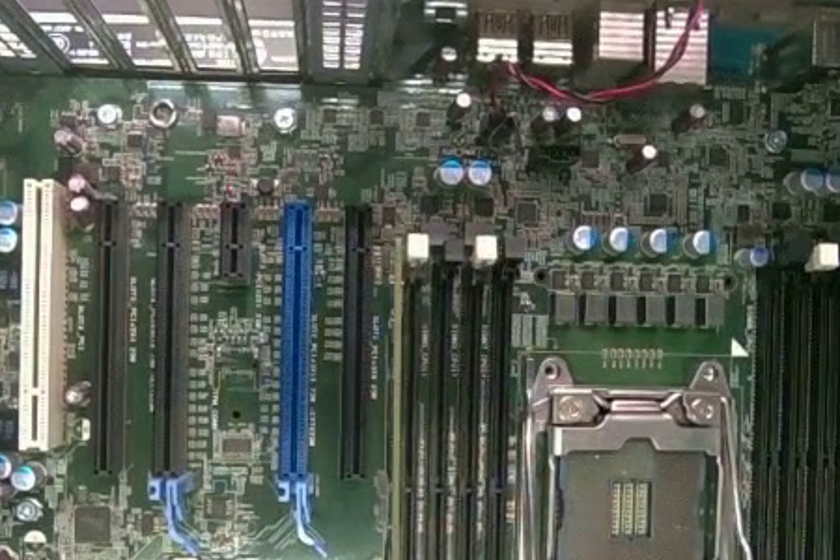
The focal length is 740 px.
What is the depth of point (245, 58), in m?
0.231
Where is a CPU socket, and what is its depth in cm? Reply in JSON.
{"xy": [631, 538], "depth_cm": 25.3}
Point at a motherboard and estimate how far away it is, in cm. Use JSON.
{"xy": [305, 351], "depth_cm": 24.8}
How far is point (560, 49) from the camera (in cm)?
23.7
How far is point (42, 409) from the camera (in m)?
0.232
